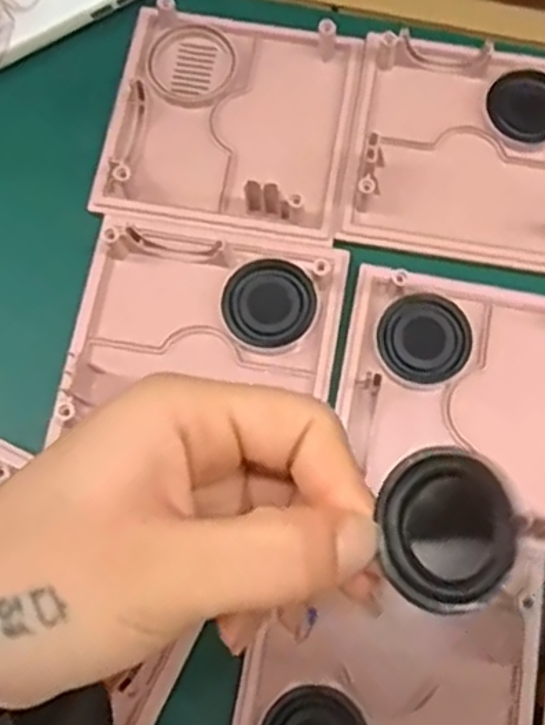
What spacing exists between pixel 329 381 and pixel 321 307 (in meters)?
0.03

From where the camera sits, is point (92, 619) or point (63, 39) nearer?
point (92, 619)

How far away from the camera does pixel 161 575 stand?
0.18 meters

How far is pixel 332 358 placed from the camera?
1.147 feet

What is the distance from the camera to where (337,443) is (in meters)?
0.21

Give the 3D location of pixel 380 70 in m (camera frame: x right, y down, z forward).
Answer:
(0.051, -0.137, 0.385)

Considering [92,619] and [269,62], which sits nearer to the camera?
[92,619]

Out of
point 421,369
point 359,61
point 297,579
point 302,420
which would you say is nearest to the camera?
point 297,579

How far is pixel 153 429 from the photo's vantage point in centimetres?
20.3

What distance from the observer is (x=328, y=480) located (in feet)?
0.67

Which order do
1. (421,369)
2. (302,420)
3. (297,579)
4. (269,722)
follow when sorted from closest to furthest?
1. (297,579)
2. (302,420)
3. (269,722)
4. (421,369)

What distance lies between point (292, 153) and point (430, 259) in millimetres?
79

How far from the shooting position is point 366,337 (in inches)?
13.75

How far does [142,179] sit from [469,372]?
165 mm

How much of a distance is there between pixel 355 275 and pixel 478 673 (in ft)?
0.53

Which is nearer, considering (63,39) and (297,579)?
(297,579)

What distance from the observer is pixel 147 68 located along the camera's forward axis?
38.7cm

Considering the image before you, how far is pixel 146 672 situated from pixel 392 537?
0.16 meters

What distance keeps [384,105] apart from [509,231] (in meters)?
0.08

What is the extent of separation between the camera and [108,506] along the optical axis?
0.19 metres

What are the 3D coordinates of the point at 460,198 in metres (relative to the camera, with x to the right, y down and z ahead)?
(0.085, -0.074, 0.370)

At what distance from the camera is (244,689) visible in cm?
32.0

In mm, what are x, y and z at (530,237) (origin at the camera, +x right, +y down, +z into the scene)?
(114, -56, 364)
